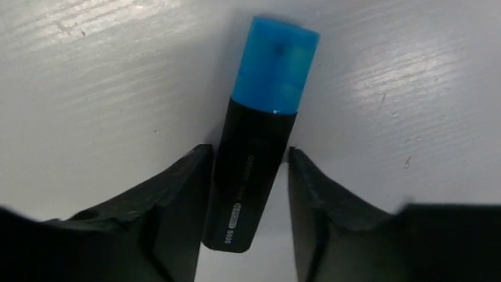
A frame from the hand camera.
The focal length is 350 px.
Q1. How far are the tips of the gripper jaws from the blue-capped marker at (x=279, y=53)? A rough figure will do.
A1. About 5 centimeters

